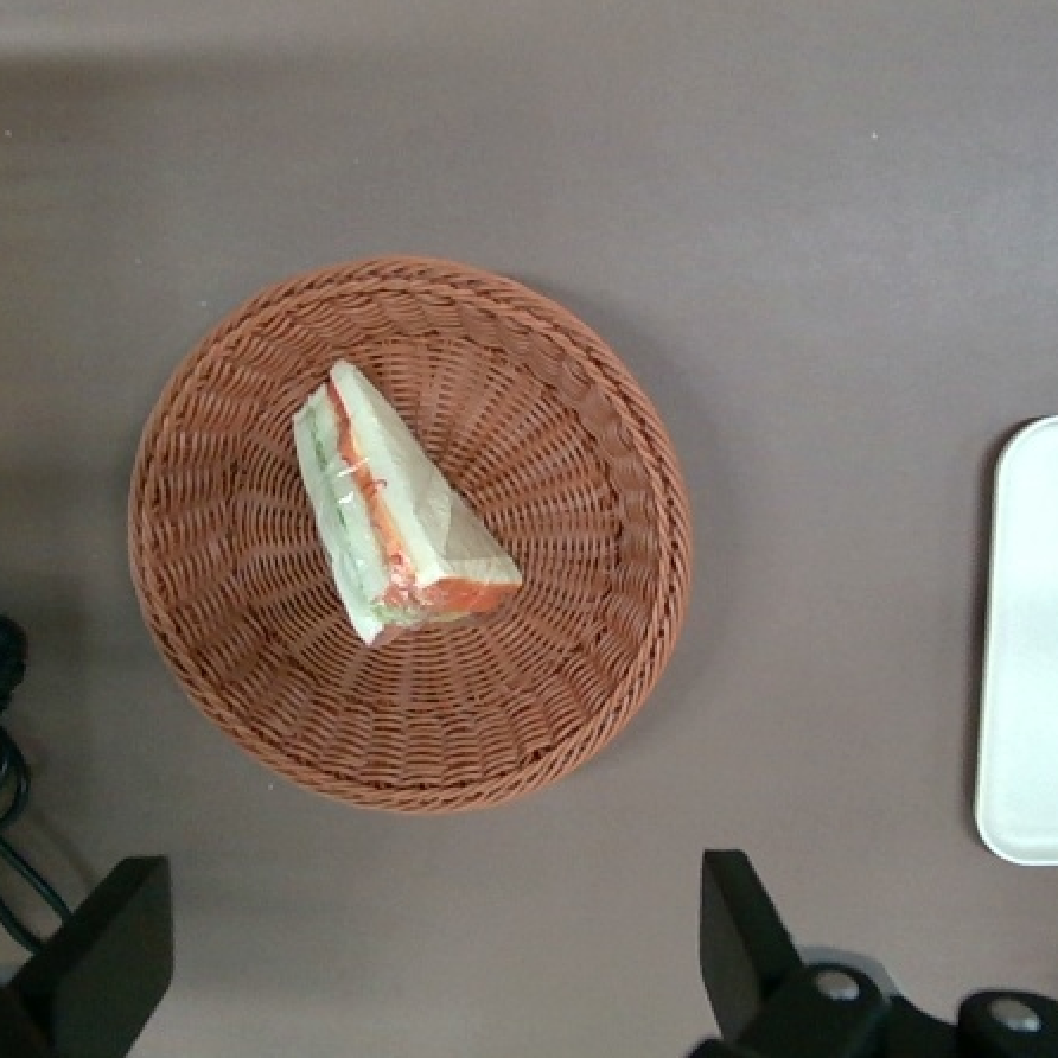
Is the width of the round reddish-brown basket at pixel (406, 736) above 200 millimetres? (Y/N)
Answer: Y
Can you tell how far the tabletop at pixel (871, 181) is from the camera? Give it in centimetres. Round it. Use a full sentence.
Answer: Seen from the camera, the tabletop at pixel (871, 181) lies at a depth of 48 centimetres.
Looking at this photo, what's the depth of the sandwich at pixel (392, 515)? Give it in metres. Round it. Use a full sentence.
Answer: The z-distance from the camera to the sandwich at pixel (392, 515) is 0.42 metres.
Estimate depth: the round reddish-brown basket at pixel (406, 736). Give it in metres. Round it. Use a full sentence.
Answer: The range from the camera to the round reddish-brown basket at pixel (406, 736) is 0.53 metres.
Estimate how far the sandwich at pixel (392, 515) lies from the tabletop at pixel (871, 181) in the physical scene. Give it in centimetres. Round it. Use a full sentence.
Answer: Measured point to point, the tabletop at pixel (871, 181) and the sandwich at pixel (392, 515) are 30 centimetres apart.
